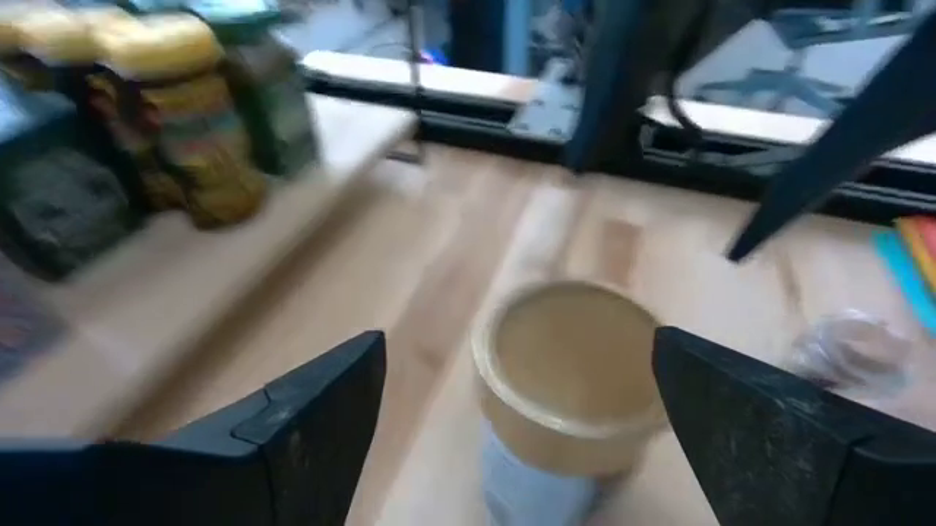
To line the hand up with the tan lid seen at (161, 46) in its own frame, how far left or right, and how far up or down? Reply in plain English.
Shift 15.8 centimeters left and 7.8 centimeters up.

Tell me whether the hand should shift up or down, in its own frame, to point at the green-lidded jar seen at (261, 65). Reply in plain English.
The gripper should go up.

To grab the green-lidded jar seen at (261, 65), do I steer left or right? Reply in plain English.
I'm going with left.

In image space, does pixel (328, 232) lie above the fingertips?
Yes.

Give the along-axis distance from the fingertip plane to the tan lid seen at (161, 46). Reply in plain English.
Close to 14.8 centimeters.

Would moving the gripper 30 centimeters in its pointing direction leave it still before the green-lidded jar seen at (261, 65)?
No

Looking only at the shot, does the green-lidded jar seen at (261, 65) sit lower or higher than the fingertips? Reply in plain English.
In the shot, the green-lidded jar seen at (261, 65) appears higher than the fingertips.

